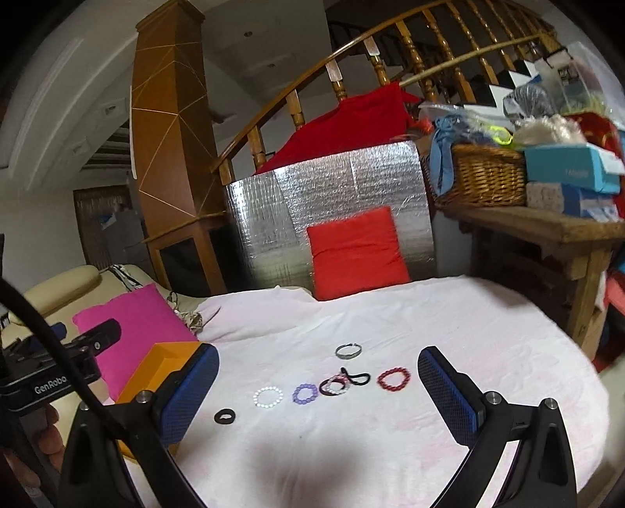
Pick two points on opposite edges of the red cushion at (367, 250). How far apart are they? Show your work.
Actual span ≈ 39.6 cm
Edge pixels: (312, 263), (398, 244)
Span in pixels = √((398 - 312)² + (263 - 244)²) = 88 px
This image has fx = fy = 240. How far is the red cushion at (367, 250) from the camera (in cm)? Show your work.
Distance = focal length · actual span / span in pixels = 240 · 39.6 / 88 = 108.0 cm
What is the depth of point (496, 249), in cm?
90.5
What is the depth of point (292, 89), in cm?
100.4
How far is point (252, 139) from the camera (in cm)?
112.5
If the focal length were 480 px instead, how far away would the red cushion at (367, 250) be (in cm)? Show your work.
Distance = focal length · actual span / span in pixels = 480 · 39.6 / 88 = 216.0 cm
